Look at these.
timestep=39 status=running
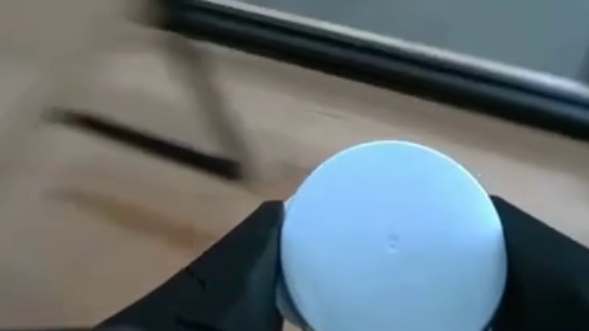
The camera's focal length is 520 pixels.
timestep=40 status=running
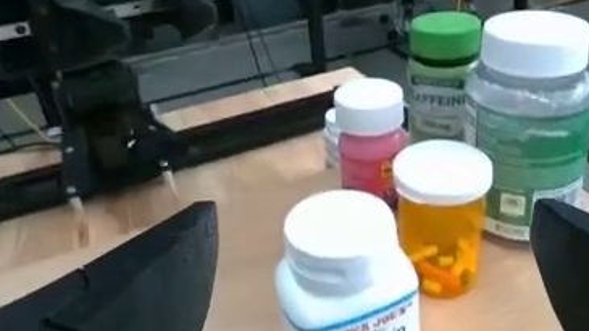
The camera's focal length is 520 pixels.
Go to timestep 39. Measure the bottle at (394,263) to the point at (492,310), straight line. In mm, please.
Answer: ~17 millimeters
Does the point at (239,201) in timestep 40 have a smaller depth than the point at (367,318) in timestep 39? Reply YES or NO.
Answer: NO
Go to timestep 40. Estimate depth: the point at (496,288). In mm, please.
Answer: ~260 millimeters
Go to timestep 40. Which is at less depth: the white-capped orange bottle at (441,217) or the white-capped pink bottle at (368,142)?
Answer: The white-capped orange bottle
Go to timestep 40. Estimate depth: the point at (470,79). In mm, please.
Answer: ~262 millimeters
